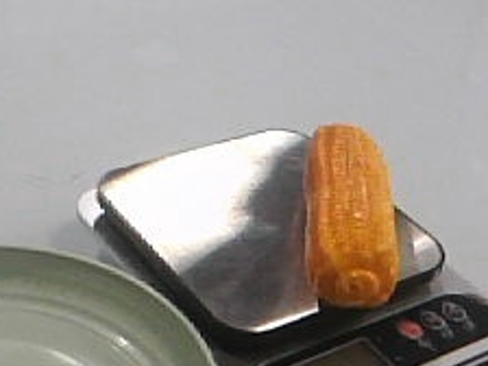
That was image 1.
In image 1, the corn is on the right.
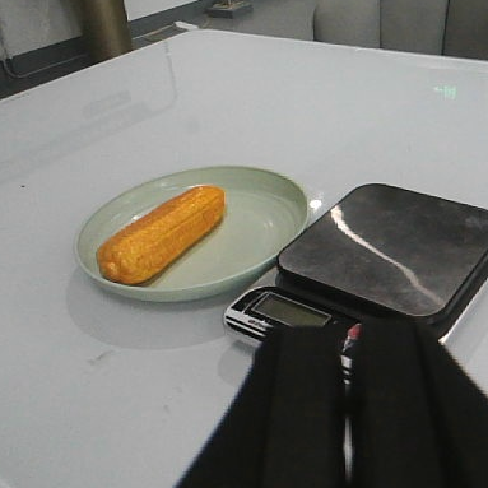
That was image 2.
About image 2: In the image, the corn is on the left.
